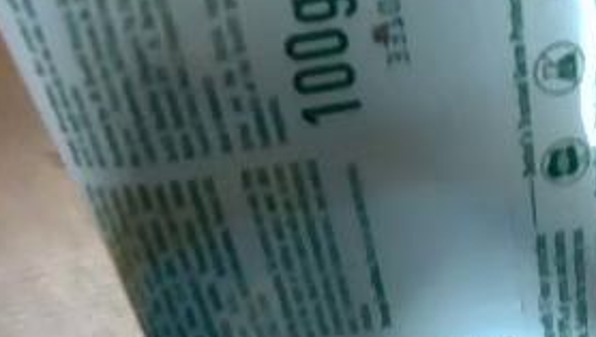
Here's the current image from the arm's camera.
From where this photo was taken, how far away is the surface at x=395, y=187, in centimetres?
Approximately 6.1 cm.
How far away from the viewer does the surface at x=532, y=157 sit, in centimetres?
Approximately 5.9 cm.
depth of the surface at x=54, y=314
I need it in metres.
Approximately 0.300 m.
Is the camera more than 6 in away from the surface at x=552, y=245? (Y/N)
N.
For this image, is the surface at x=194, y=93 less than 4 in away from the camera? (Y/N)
Y.
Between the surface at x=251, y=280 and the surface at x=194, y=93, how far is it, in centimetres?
Approximately 2.0 cm.
